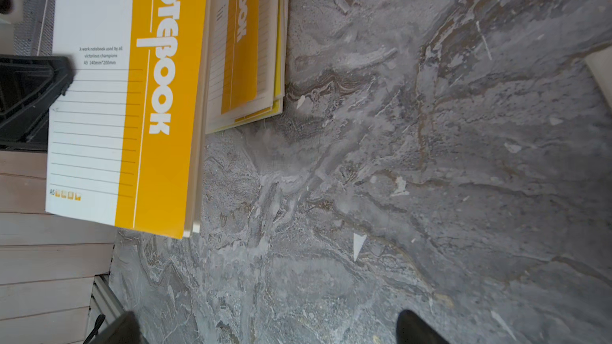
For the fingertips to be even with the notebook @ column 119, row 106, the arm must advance 133 mm.
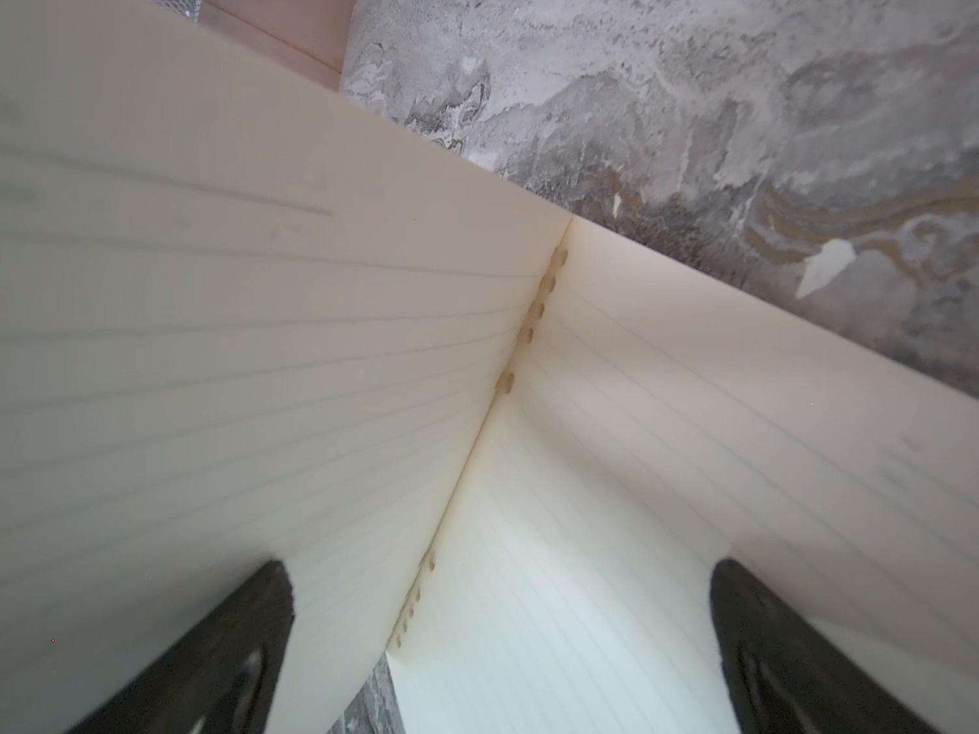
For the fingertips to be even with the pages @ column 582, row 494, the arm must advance 33 mm.
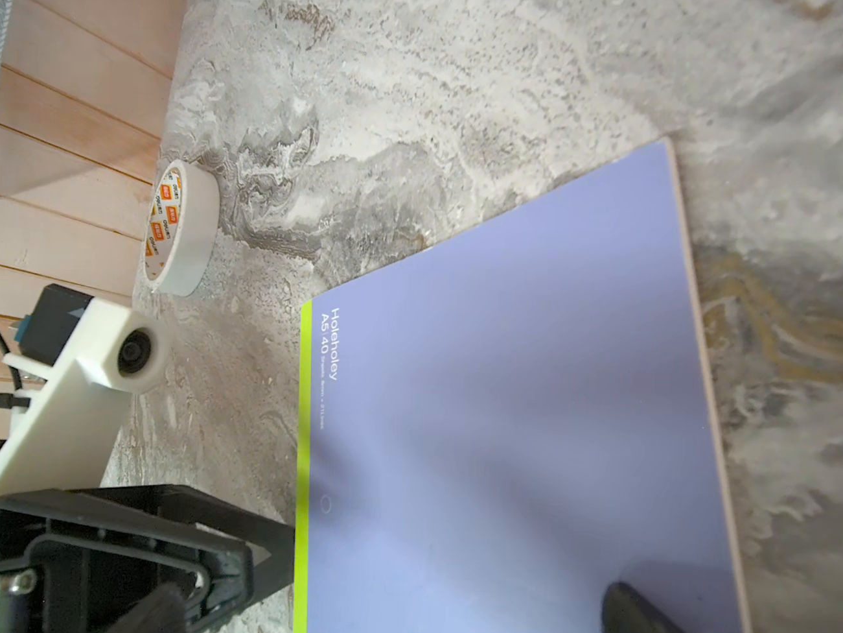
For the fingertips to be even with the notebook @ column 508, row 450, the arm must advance 41 mm.
